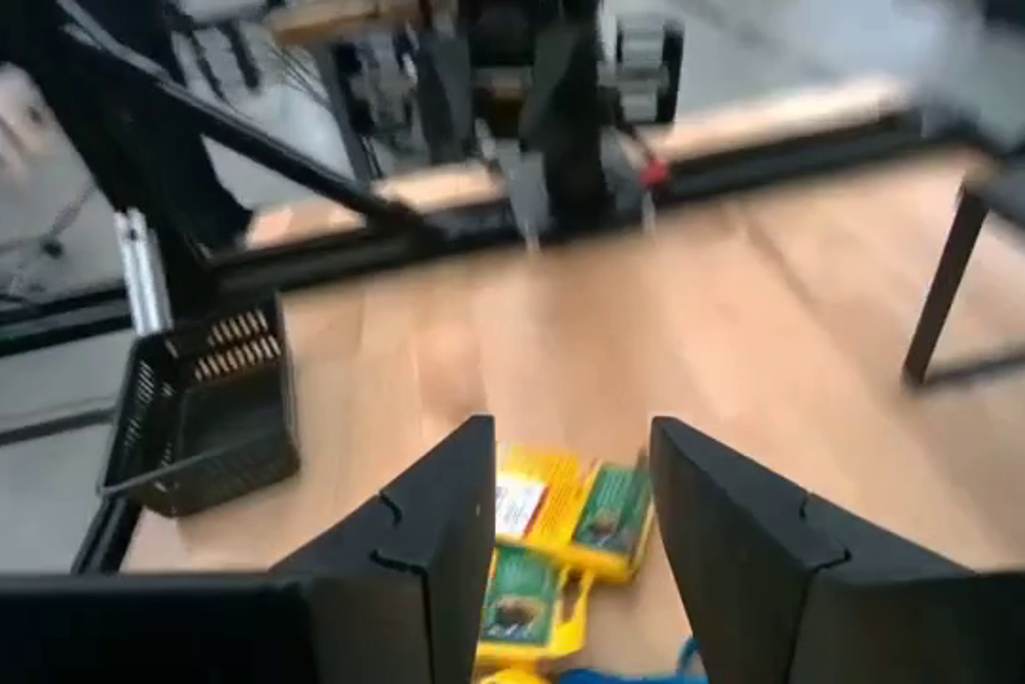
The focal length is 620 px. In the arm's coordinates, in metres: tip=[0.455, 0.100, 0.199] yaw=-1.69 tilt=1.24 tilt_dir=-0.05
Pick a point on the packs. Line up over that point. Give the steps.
Packs: pixel (555, 517)
Where the gripper would land: below the image
Error right in the image ≈ -0.031 m
Error up in the image ≈ 0.117 m
Image right, in the arm's axes = (cos(yaw), sin(yaw)) = (cos(-1.69), sin(-1.69)) = (-0.119, -0.993)
Image up, in the arm's axes = (-sin(yaw), cos(yaw)) = (0.993, -0.119)
Move = error right × image right + error up × image up = -0.031 × (-0.119, -0.993) + 0.117 × (0.993, -0.119) = (0.120, 0.017) m
Goal = tip + move = (0.455, 0.100) + (0.120, 0.017) = (0.575, 0.117) m
Distance to move = √(0.120² + 0.017²) = 0.121 m
Lined up already (within 0.02 m)? 0.121 ≥ 0.02, so no
